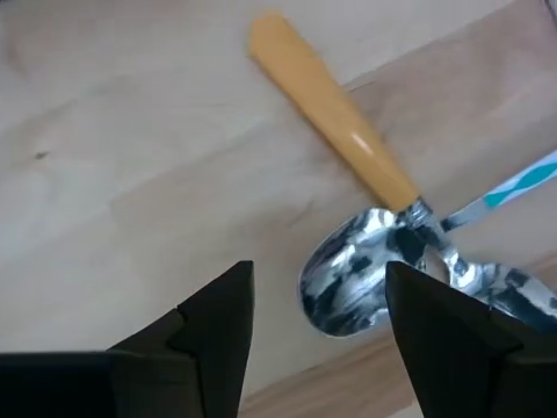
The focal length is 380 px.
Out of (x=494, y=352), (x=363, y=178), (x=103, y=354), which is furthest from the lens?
(x=363, y=178)

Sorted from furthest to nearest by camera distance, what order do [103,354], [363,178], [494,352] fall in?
[363,178]
[494,352]
[103,354]

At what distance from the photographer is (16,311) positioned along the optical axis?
0.152 m

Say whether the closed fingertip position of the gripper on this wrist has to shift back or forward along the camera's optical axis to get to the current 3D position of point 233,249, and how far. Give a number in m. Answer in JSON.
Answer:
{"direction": "forward", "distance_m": 0.045}

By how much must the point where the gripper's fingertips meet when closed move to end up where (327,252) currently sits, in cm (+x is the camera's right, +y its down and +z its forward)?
(0.7, -0.3, 3.8)

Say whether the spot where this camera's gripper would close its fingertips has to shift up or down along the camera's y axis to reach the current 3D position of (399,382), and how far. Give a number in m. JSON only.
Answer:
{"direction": "down", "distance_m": 0.051}

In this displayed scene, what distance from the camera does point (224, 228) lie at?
15.5 centimetres

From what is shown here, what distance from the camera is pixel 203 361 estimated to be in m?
0.061

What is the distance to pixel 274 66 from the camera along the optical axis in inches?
6.12

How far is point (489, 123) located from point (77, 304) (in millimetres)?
187

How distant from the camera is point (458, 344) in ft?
0.223

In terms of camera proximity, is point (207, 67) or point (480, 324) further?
point (207, 67)

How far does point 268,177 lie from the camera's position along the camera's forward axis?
0.156 metres

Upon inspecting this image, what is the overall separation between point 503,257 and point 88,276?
0.172 meters

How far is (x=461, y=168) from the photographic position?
157 mm

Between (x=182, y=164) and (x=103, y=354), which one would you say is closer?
(x=103, y=354)

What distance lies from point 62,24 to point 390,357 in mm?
194

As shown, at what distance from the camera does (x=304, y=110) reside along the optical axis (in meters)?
0.154

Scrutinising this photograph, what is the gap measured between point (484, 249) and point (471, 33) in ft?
0.304

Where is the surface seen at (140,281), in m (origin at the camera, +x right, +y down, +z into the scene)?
(-0.056, 0.029, 0.153)

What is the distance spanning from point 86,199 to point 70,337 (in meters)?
0.056

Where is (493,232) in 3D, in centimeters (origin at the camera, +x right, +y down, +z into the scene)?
(9.1, 1.0, 15.6)

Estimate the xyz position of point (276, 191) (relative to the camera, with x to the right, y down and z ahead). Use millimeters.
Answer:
(-1, -7, 156)

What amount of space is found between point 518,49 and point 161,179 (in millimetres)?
162

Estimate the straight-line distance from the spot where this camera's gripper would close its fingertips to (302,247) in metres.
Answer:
0.046

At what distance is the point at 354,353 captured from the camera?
6.01 inches

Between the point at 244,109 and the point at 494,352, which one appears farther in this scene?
the point at 244,109
